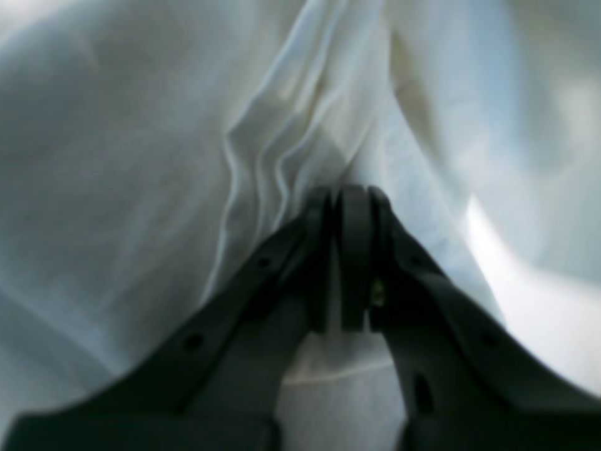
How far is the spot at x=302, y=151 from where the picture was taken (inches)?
4.8 inches.
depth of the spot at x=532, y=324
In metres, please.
0.163 metres.
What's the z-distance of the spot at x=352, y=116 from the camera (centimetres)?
12.9 centimetres.
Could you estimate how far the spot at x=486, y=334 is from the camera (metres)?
0.058 metres.
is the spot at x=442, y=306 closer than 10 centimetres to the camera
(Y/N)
Y.
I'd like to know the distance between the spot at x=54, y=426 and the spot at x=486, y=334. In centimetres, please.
6.4 centimetres.
